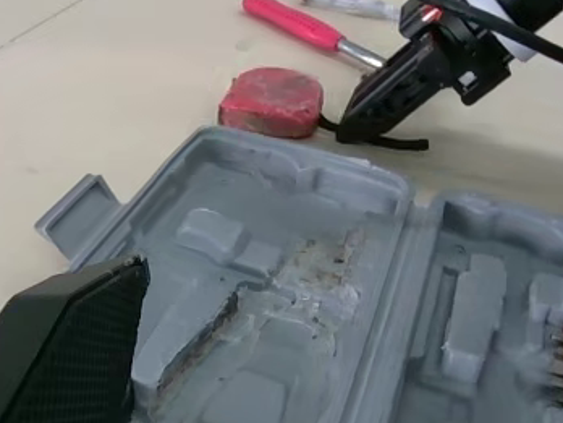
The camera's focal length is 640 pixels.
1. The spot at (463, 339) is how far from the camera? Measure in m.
That's 0.244 m.
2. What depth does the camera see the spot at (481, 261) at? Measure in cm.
28.0 cm, roughly.
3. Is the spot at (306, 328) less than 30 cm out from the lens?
Yes
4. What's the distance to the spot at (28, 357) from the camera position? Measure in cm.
Depth: 6.7 cm.
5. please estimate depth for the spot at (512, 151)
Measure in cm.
I'd estimate 37.4 cm.
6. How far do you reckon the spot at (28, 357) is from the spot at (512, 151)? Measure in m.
It comes to 0.351 m.
